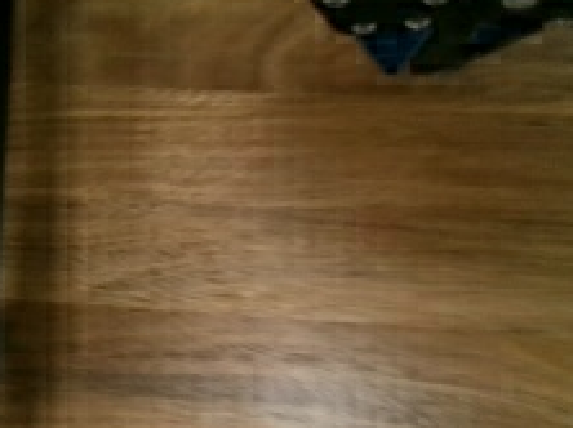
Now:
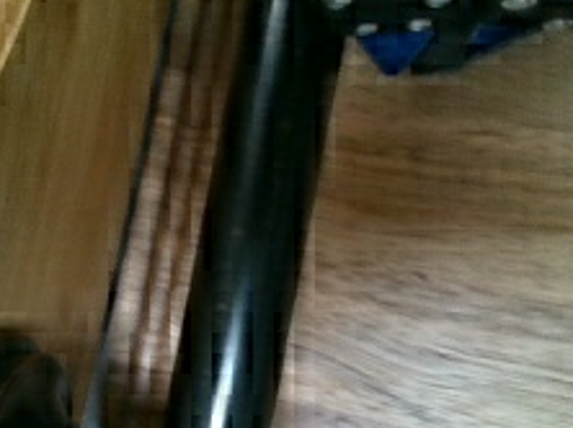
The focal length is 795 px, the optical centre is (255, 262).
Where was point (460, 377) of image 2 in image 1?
out of view
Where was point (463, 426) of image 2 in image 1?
out of view
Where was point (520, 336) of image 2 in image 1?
hidden
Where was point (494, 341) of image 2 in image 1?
out of view
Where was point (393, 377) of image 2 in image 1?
out of view
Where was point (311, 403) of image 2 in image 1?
out of view
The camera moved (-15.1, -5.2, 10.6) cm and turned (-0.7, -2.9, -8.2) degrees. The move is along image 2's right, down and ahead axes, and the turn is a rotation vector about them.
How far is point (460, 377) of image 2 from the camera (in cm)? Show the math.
Match in image 1: out of view, so can't triangulate
Estimated depth: about 21.3 cm
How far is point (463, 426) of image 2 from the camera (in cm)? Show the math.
Match in image 1: out of view, so can't triangulate
Estimated depth: about 21.2 cm
